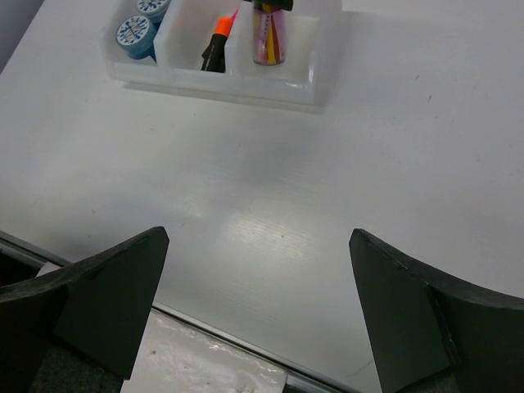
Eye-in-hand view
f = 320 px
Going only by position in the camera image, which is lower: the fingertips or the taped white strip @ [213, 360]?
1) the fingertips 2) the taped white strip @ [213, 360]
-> 2)
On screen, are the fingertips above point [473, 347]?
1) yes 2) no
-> 1)
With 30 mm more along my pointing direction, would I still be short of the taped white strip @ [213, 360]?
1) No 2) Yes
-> 1)
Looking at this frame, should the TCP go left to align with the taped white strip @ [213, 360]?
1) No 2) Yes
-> 2)
